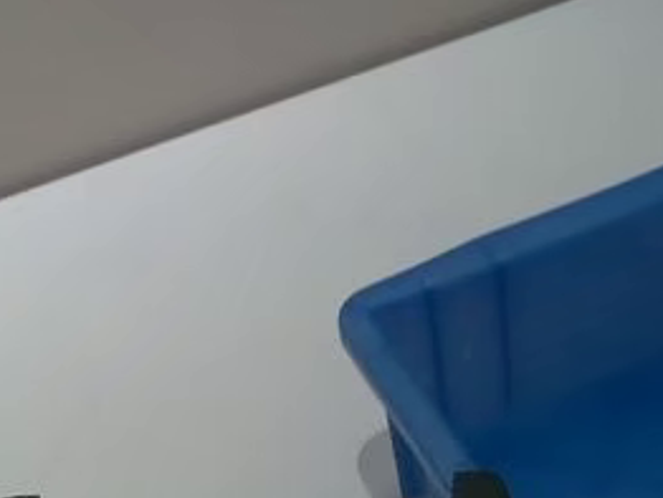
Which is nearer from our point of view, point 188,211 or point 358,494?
point 358,494

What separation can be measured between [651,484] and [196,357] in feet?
0.54

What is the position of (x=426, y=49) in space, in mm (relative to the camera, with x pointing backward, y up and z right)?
(-555, 111, 51)

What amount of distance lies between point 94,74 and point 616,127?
0.807ft

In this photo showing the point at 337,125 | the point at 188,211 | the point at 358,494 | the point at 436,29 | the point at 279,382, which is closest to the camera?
the point at 358,494

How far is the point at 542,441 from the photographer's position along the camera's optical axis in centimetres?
32.6

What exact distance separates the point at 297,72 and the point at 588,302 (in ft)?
0.84

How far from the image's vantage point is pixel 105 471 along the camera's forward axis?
0.34m

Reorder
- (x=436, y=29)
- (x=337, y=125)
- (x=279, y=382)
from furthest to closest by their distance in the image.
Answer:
1. (x=436, y=29)
2. (x=337, y=125)
3. (x=279, y=382)

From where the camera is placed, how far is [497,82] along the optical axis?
1.691 feet

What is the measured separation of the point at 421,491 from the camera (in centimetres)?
31.5

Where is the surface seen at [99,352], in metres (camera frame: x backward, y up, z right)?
(-0.388, -0.041, -0.091)

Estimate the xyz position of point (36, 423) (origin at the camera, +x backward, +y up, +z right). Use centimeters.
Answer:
(-36.1, -6.4, -10.9)

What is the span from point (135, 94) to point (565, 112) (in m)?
0.21

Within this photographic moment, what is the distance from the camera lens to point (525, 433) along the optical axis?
0.33 meters

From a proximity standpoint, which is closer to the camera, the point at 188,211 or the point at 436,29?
the point at 188,211

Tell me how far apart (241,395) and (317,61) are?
22.7cm

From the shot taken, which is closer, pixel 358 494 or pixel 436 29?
pixel 358 494

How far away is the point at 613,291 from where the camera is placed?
317 millimetres

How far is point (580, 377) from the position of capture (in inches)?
13.01

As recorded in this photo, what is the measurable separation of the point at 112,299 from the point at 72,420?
6.8 centimetres

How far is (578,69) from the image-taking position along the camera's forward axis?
51.4cm

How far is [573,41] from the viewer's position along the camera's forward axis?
53.8cm
